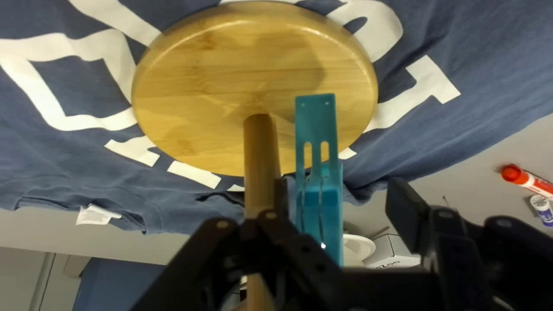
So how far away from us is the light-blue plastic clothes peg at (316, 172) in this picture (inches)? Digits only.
6.5
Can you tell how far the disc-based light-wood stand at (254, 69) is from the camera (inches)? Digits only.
7.1
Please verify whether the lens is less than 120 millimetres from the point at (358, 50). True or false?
false
